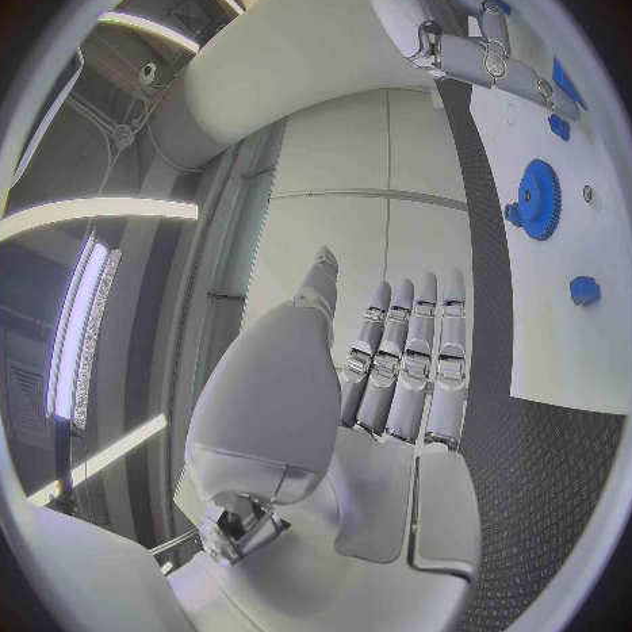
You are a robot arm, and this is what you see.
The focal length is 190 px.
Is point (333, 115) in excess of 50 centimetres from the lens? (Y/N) Y
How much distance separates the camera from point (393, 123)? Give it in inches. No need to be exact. The camera is 39 inches from point (393, 123).
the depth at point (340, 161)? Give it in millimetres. Point (340, 161) sits about 1101 millimetres away.
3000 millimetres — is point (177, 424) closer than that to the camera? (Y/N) Y
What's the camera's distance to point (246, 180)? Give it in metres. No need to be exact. Depth: 2.08 metres.
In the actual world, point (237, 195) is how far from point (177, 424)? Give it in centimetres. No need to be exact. ~218 centimetres
